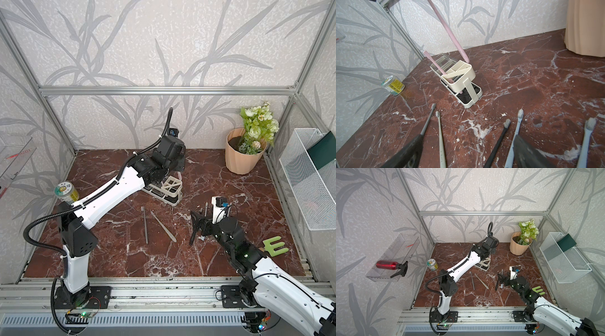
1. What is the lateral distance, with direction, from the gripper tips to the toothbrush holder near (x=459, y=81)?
0.02 meters to the left.
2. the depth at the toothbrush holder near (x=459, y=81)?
0.25 meters.
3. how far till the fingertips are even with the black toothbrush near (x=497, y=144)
0.08 meters.
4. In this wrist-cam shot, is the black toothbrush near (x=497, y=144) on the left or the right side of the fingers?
Right.
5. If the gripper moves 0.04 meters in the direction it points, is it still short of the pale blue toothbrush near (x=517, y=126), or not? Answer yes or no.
Yes.
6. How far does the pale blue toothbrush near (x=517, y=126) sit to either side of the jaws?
0.12 meters to the right.
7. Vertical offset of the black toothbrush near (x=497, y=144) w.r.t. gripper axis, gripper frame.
0.13 meters down.
